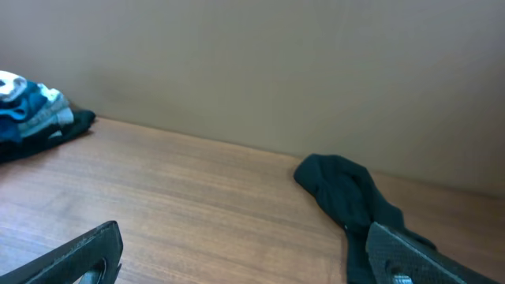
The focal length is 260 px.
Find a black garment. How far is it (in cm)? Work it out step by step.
Position in the image: (37, 142)
Edges: (43, 129), (51, 147)
Span in the image = sqrt((51 - 43)^2 + (147 - 129)^2) = 20 px
Real span ≈ 4.3 cm
Distance = focal length * real span / span in the image = 260 * 4.3 / 20 = 55.9 cm
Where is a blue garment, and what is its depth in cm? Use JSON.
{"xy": [18, 110], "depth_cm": 52.4}
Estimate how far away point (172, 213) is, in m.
0.45
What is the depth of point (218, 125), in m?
0.66
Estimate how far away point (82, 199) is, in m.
0.46
